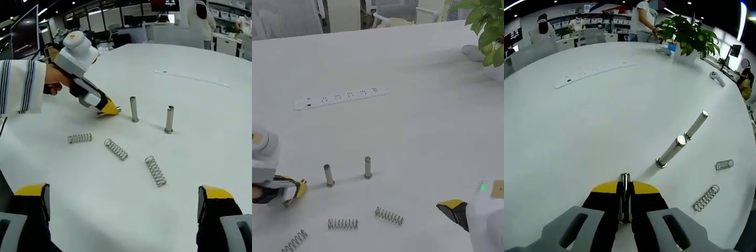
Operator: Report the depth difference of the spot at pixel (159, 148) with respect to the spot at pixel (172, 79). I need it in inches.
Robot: -7.9 inches.
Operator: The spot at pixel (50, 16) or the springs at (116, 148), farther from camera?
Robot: The spot at pixel (50, 16).
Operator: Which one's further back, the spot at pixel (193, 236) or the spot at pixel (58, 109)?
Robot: The spot at pixel (58, 109).
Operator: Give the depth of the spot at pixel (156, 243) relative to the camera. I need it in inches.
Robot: 5.2 inches.
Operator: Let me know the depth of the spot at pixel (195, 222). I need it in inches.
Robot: 5.6 inches.
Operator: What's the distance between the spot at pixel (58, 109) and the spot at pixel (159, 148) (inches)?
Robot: 12.5 inches.
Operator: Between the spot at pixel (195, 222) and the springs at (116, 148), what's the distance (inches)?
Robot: 7.2 inches.
